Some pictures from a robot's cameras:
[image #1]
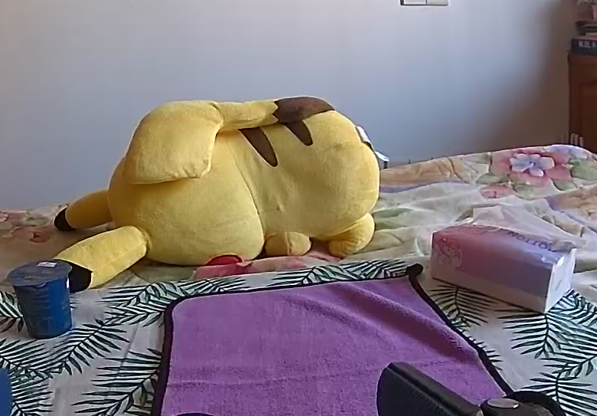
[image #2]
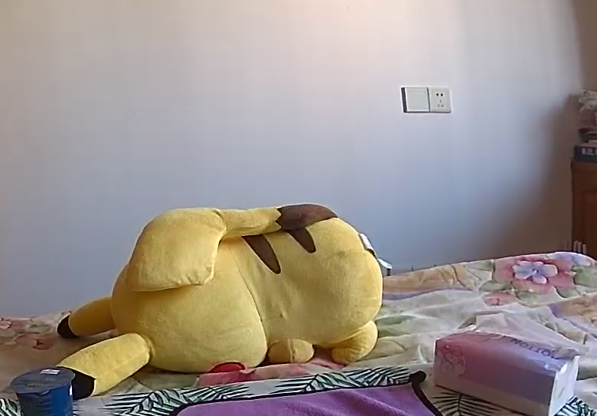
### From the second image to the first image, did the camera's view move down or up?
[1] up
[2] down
[2]

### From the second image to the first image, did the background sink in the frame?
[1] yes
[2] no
[2]

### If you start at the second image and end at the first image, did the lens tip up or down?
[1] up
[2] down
[2]

